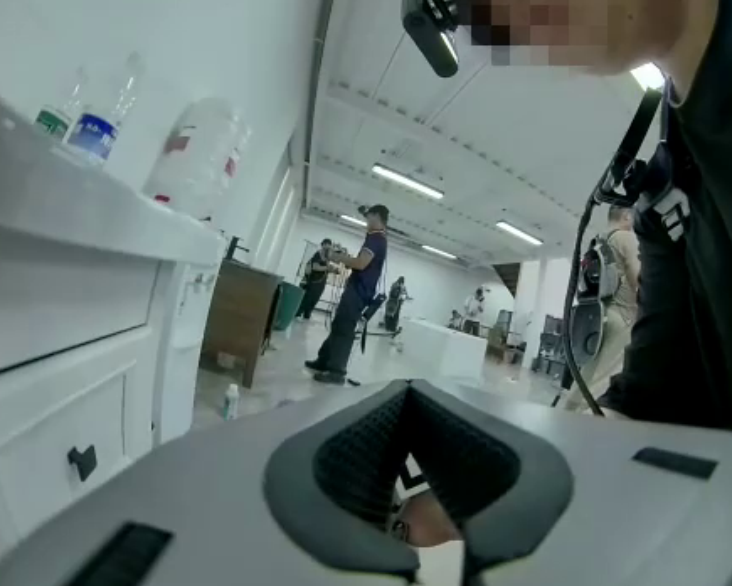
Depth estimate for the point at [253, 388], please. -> 1.62m.
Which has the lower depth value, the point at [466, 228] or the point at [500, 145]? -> The point at [500, 145].
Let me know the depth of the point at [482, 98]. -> 2.00m.
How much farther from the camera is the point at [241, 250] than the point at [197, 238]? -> 1.12m.
